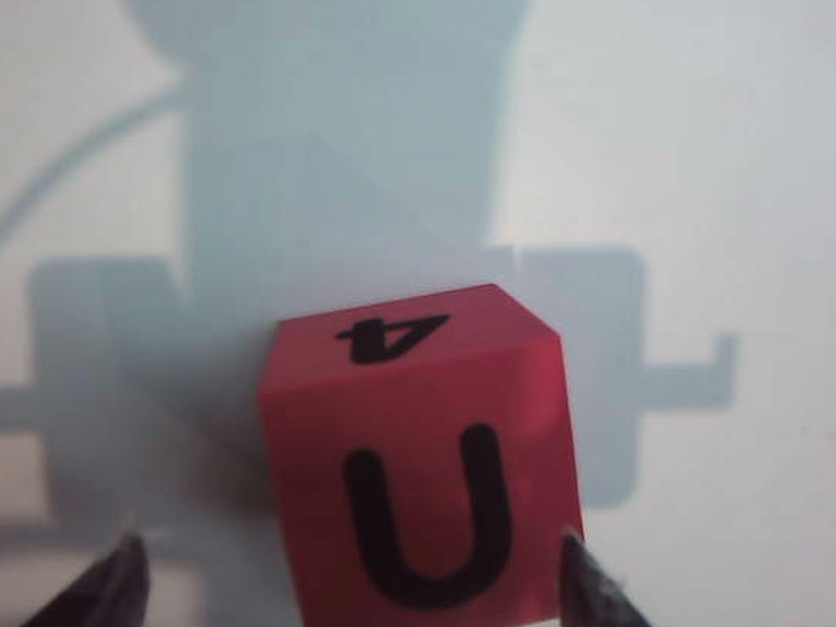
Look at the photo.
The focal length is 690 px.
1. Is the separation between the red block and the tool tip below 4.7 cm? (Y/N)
Y
